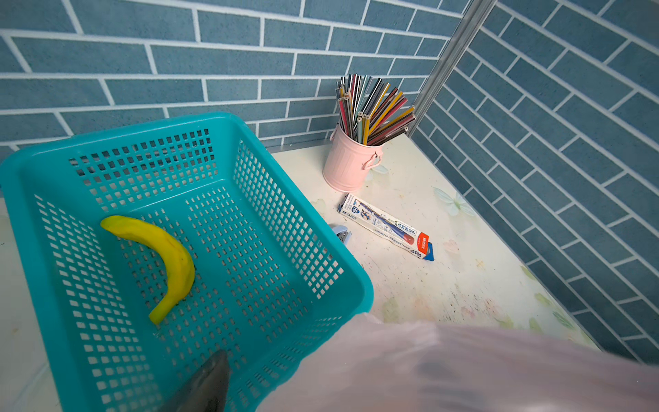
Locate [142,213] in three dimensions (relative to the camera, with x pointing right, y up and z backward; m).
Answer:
(-0.272, 0.017, -0.351)

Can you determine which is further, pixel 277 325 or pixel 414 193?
pixel 414 193

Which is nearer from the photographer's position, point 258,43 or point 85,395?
point 85,395

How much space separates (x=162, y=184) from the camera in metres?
0.358

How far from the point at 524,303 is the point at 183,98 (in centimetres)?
72.1

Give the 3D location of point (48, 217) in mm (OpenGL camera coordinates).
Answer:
(-285, 8, -242)

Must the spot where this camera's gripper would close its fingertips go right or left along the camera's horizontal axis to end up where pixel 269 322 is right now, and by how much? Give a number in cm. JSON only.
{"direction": "left", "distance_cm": 7.0}

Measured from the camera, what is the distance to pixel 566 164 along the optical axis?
46.9 cm

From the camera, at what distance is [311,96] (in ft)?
1.576

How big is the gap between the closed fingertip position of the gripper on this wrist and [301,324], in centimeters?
24.4

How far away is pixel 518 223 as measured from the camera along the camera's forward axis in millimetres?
567

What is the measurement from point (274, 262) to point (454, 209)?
1.496ft

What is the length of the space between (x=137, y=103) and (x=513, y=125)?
0.732 metres

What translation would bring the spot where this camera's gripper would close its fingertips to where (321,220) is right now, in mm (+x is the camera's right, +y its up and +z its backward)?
(1, 55, -206)

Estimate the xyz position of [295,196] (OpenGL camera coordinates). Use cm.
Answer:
(-3.5, 3.5, -31.0)

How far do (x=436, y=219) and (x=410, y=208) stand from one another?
6.5cm

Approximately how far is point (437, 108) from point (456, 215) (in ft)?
1.007

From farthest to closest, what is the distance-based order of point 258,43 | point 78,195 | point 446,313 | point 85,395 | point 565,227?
point 565,227 → point 446,313 → point 258,43 → point 78,195 → point 85,395

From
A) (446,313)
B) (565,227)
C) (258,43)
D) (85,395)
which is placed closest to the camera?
(85,395)

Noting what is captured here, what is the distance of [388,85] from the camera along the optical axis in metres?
0.405

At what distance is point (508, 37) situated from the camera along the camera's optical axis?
1.617 ft

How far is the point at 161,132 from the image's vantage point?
1.042ft

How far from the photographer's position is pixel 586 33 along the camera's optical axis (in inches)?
16.05

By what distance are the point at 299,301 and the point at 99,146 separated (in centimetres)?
31.6

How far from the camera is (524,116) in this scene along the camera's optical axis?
0.504 m

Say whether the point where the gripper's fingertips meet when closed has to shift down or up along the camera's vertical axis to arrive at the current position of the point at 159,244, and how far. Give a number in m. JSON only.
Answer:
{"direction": "up", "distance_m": 0.027}
